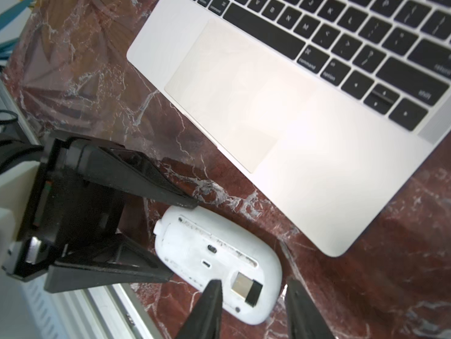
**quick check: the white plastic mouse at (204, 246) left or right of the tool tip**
left

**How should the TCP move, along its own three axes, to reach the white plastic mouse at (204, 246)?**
3.8 cm left; 2.8 cm down; 5.4 cm forward

